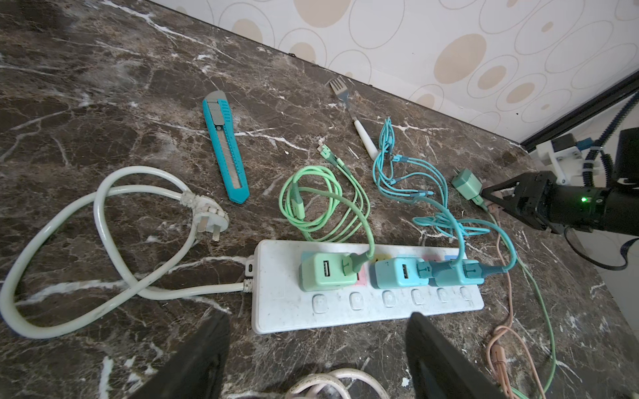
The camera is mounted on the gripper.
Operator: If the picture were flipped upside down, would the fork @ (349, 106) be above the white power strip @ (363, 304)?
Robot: No
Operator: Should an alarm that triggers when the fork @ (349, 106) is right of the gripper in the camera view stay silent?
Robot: No
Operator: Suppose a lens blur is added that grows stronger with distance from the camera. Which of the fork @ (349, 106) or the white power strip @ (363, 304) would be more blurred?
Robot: The fork
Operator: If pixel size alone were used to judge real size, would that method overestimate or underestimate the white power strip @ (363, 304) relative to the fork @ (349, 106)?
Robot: Overestimate
